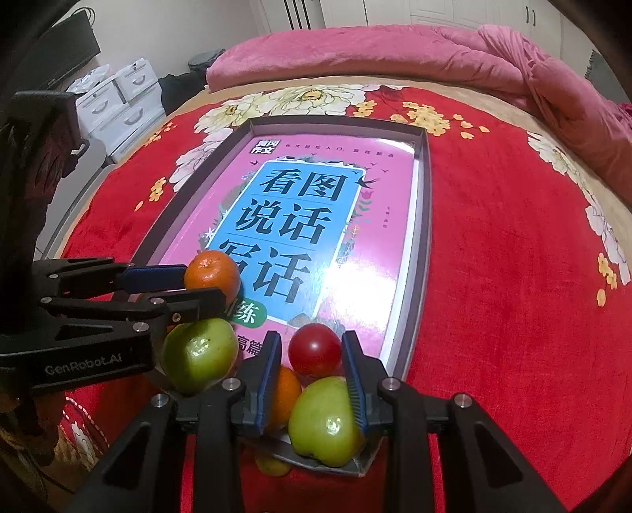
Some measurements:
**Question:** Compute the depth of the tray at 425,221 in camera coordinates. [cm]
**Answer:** 15.7

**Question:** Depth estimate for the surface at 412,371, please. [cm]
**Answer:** 13.1

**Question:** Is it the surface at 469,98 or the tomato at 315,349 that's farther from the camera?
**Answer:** surface at 469,98

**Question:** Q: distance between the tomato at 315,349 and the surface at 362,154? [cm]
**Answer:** 21.2

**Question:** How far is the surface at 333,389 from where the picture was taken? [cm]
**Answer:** 10.4

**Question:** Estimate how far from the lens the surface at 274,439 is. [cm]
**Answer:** 11.0

